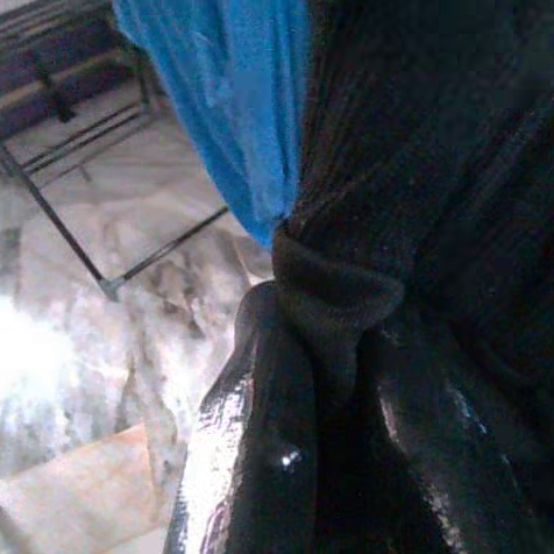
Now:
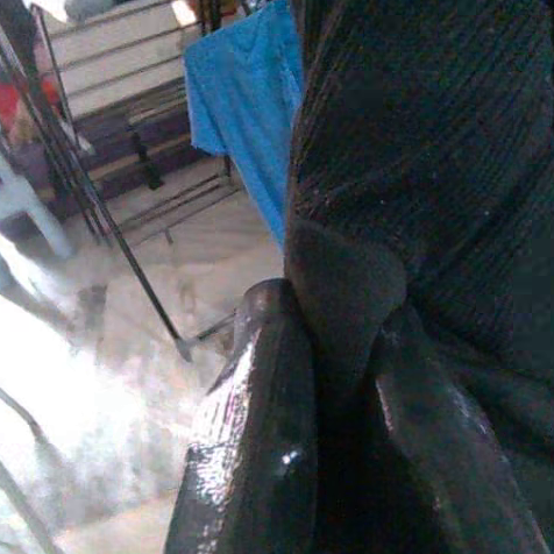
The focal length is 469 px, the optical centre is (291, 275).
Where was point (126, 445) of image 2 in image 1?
[56, 390]
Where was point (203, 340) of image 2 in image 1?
[129, 279]
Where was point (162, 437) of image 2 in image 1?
[93, 379]
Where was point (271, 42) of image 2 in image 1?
out of view
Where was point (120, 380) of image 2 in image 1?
[43, 326]
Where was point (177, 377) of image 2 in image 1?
[105, 319]
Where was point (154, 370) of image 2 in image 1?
[79, 314]
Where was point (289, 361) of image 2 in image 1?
on the gripper
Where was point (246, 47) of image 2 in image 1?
out of view
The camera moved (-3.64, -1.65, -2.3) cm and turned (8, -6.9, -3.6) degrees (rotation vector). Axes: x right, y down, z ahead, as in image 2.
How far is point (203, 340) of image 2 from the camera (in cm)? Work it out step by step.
Same point in image 1: (129, 279)
Lens distortion: small
With the camera's turn undone = (129, 279) rotated by (-8, 6.9, 3.6) degrees = (187, 336)
Parallax in x = 187 - 203 = -16 px
Pixels from centre = 187 - 291 = -104 px
Depth = (focal length * move right - pixels from centre * move ahead) / parallax = (469 * (-3.64) - (-104) * (-2.3)) / (-16) = (-1707.16 - 239.2) / (-16) = -1946.36 / (-16) = 121.6 cm
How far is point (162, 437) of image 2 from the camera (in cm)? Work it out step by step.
Same point in image 1: (93, 379)
Lens distortion: small
With the camera's turn undone = (93, 379) rotated by (-8, 6.9, 3.6) degrees = (142, 433)
Parallax in x = 142 - 162 = -20 px
Pixels from centre = 142 - 291 = -149 px
Depth = (focal length * move right - pixels from centre * move ahead) / parallax = (469 * (-3.64) - (-149) * (-2.3)) / (-20) = (-1707.16 - 342.7) / (-20) = -2049.86 / (-20) = 102.5 cm
